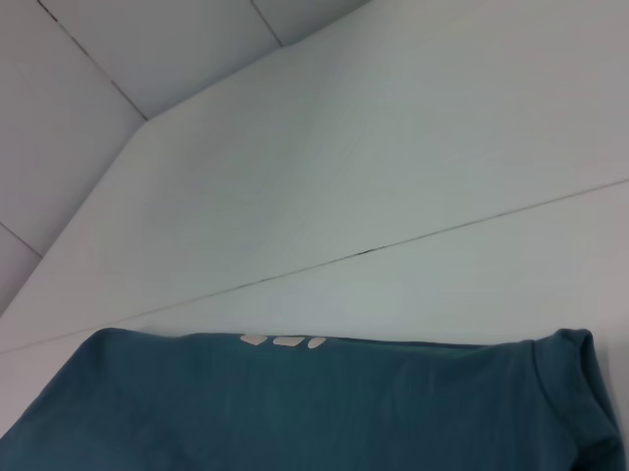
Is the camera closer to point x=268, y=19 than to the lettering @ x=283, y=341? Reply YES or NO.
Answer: NO
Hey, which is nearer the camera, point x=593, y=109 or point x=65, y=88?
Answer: point x=593, y=109
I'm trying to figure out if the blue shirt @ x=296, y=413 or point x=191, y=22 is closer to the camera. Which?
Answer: the blue shirt @ x=296, y=413
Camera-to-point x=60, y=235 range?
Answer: 105.4 centimeters
